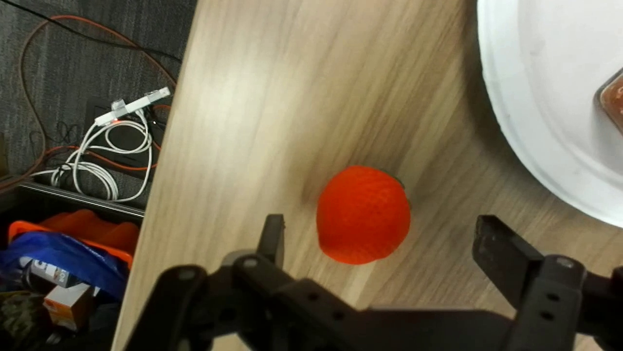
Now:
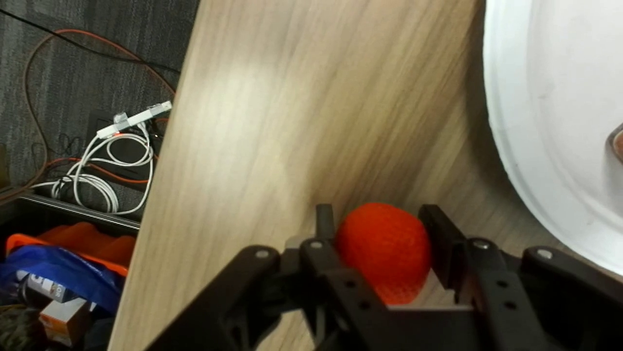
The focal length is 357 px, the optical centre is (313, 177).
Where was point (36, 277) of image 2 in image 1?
[39, 263]
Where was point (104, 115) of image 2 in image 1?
[101, 103]
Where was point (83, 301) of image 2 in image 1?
[87, 286]
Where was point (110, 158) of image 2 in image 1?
[108, 145]
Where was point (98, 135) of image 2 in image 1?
[96, 123]
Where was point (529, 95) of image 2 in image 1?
[521, 49]
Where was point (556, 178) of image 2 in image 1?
[546, 129]
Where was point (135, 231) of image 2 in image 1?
[137, 218]
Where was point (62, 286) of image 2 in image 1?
[65, 272]
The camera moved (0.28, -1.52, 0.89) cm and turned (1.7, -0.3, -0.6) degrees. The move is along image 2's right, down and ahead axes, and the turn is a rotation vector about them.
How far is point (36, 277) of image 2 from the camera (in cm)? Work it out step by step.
Same point in image 1: (39, 263)
Lens distortion: small
Corrected for the turn = (39, 263) rotated by (-1.7, 0.3, 0.6) degrees = (39, 271)
Parallax in y = 271 - 277 = -6 px, too small to triangulate
Depth by eye: about 103.6 cm
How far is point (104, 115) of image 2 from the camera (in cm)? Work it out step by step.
Same point in image 1: (101, 103)
Lens distortion: small
Corrected for the turn = (101, 103) rotated by (-1.7, 0.3, 0.6) degrees = (105, 112)
Parallax in y = 112 - 115 = -3 px, too small to triangulate
Depth by eye: about 128.5 cm
